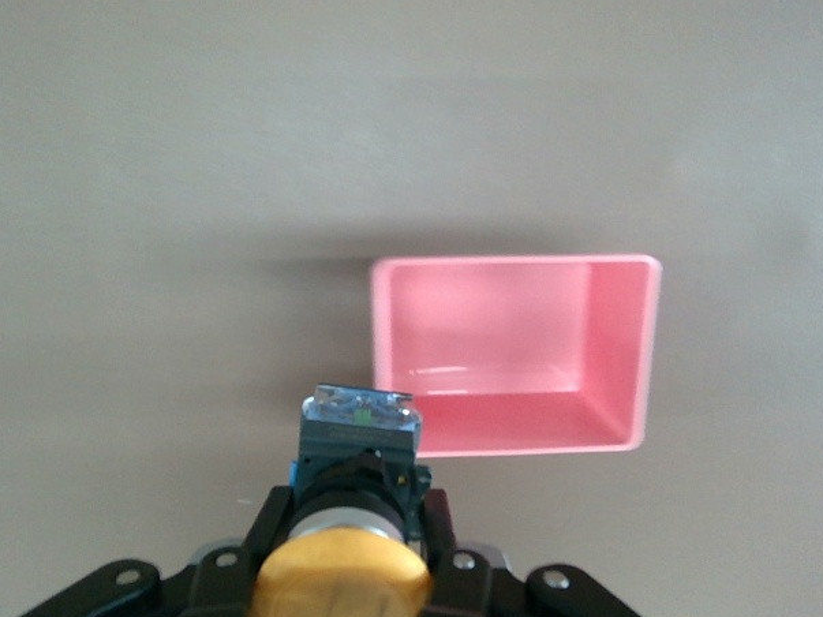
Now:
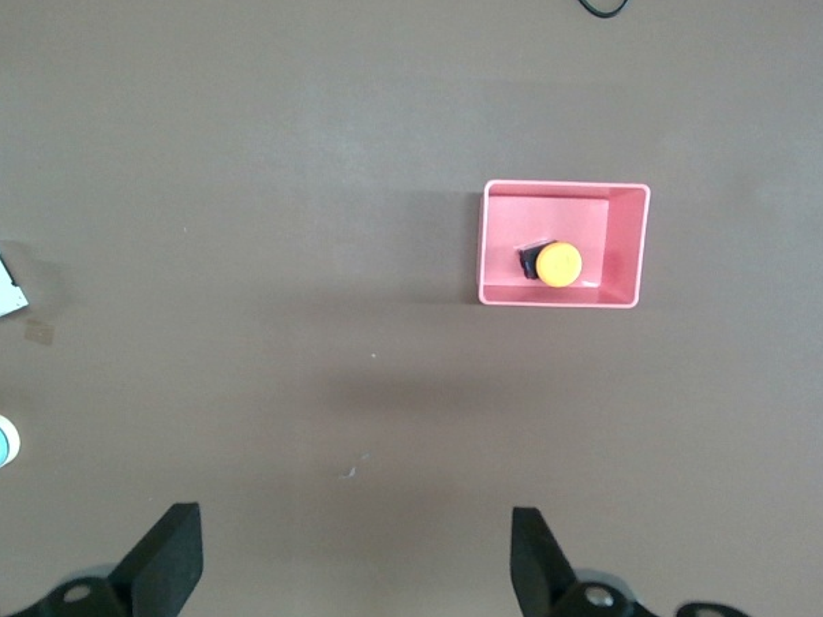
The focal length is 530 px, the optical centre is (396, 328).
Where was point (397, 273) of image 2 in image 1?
[264, 388]
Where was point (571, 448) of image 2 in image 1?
hidden
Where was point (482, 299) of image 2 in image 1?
hidden
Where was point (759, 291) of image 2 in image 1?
[812, 381]
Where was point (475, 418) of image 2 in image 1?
hidden
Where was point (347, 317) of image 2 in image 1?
[192, 456]
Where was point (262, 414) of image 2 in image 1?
hidden
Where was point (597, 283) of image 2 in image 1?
[574, 385]
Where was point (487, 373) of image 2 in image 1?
hidden
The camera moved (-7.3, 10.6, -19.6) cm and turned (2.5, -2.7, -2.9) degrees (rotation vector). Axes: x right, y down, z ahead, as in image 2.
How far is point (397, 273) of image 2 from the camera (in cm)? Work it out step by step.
Same point in image 1: (264, 388)
Lens distortion: small
Corrected for the turn = (264, 388) rotated by (-2.5, 2.7, 2.9) degrees = (286, 405)
Shift in y = 405 − 273 = 132 px
Pixels from centre = 405 − 328 = 77 px
Depth = (focal length × move down − pixels from centre × move ahead) / shift = (530 × 10.6 − 77 × (-19.6)) / 132 = (5618 − (-1509.2)) / 132 = 7127.2 / 132 = 54.0 cm
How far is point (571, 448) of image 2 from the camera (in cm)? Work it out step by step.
Same point in image 1: hidden, so can't triangulate
Depth by eye ≈ 57.8 cm
